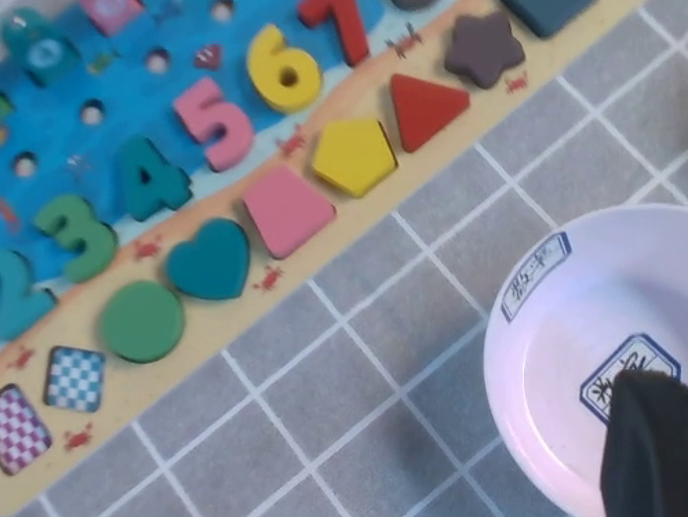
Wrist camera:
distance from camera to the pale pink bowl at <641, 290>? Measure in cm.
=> Estimated at 33.5 centimetres.
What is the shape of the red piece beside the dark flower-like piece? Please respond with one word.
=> Triangle
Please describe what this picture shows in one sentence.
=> The picture shows a colourful children's puzzle board with number and shape pieces lying on a grey surface with a grid of light lines, beside a pale round dish that is partly in view.
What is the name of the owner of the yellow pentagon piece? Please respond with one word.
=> Unknown
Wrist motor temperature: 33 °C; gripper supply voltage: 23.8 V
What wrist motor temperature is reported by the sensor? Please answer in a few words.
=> It is 33 °C.
